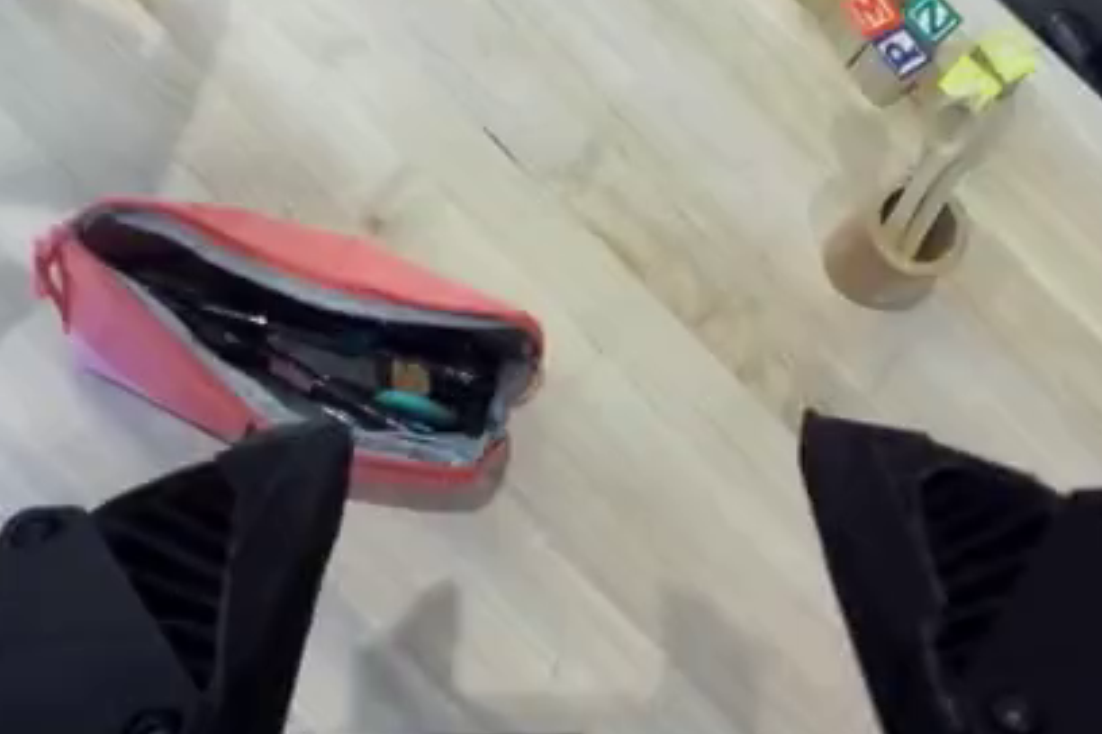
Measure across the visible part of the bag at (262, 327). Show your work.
Physical size ≈ 22.0 cm
Endpoints: (45, 235), (506, 430)
Size in pixels = sqrt((506 - 45)^2 + (430 - 235)^2) = 501 px
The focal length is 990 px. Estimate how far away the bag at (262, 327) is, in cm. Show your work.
Depth = focal length * physical size / size in pixels = 990 * 22.0 / 501 = 43.5 cm
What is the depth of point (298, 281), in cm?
44.2
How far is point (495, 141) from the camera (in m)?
0.555
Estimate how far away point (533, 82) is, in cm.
56.8
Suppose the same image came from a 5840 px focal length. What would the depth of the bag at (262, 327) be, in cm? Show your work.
Depth = focal length * physical size / size in pixels = 5840 * 22.0 / 501 = 256.4 cm
